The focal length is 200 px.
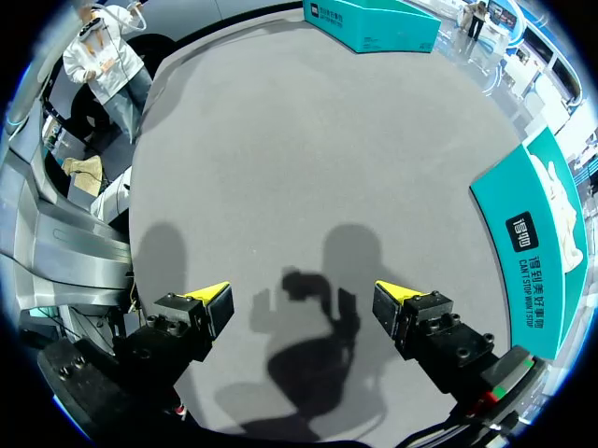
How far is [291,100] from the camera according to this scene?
32.4 cm

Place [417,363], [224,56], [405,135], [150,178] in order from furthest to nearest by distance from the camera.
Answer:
[224,56] > [150,178] > [405,135] > [417,363]

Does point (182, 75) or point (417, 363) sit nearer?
point (417, 363)

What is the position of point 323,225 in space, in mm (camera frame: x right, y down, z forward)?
(26, 13, 253)

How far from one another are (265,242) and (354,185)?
0.466ft

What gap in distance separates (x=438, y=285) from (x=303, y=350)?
7.89 inches

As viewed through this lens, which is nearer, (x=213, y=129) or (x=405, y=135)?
(x=405, y=135)

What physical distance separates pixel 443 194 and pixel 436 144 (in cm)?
9.8

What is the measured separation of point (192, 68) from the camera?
429mm

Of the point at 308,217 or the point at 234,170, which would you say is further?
the point at 234,170

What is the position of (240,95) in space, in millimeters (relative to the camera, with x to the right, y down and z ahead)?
(-131, -249, 344)

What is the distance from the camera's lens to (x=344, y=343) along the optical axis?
0.678ft

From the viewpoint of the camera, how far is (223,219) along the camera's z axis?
0.878 feet

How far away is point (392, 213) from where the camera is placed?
9.79 inches

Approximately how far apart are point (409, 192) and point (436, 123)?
0.179 meters

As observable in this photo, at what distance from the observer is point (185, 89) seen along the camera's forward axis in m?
0.389

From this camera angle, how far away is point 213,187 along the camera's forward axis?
0.285m

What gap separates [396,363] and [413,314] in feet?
0.700

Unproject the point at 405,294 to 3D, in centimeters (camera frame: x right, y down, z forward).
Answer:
(5.3, 4.1, 8.7)

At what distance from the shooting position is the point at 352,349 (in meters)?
0.203

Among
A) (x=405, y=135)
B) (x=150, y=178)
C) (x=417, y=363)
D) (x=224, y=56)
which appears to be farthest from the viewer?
(x=224, y=56)

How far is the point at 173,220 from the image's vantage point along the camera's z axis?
0.276 metres

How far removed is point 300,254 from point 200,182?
0.653 feet
